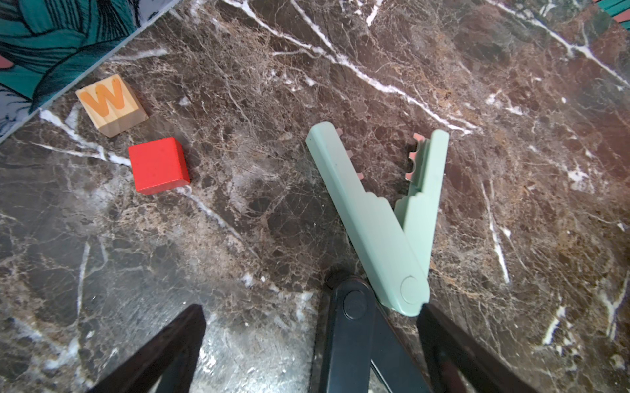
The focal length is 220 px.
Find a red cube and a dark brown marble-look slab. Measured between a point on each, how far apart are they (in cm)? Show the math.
Red cube: at (158, 164), depth ≈ 14.9 cm
Dark brown marble-look slab: at (239, 221), depth ≈ 16.5 cm
Difference in the image plane ≈ 6.2 cm
Depth difference = 16.5 - 14.9 = 1.6 cm
Straight-line distance = √(difference in the image plane² + depth difference²) = √(6.2² + 1.6²) = 6.4 cm
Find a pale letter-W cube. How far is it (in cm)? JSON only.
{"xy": [111, 103], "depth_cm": 15.2}
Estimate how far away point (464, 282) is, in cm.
18.6
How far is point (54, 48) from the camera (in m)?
0.184
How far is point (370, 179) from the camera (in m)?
0.191
